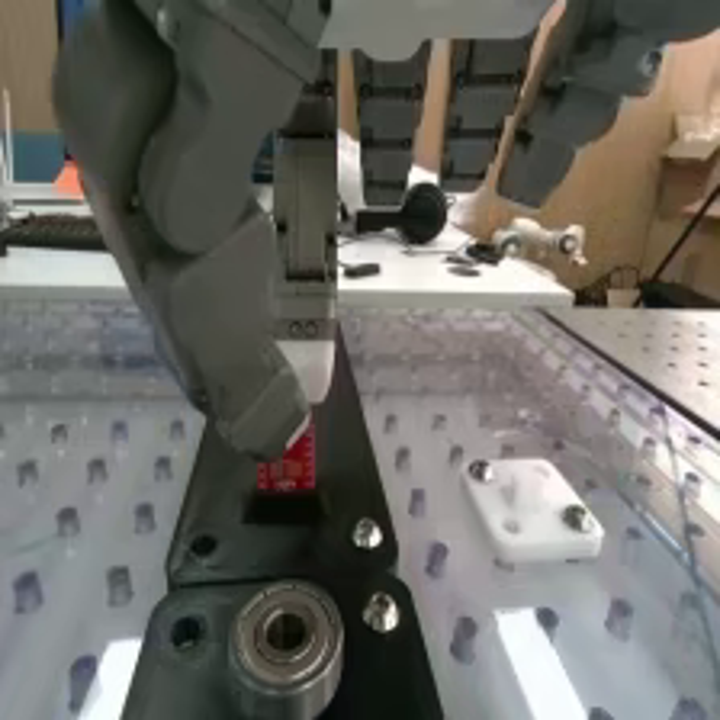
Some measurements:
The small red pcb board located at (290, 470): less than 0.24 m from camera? Yes.
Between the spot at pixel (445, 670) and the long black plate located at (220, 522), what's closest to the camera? spot at pixel (445, 670)
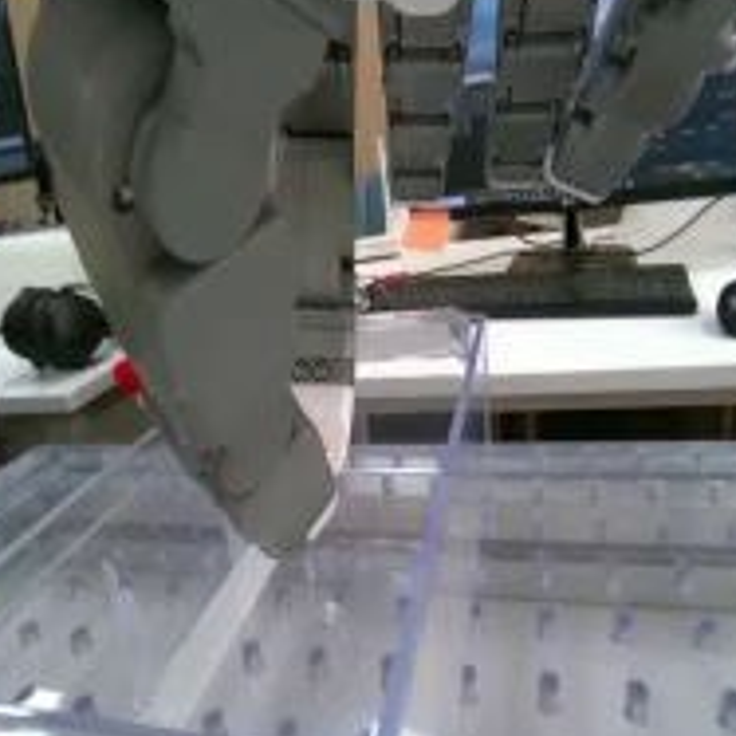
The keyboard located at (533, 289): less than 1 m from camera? Yes.
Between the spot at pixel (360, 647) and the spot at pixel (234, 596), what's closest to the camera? spot at pixel (360, 647)
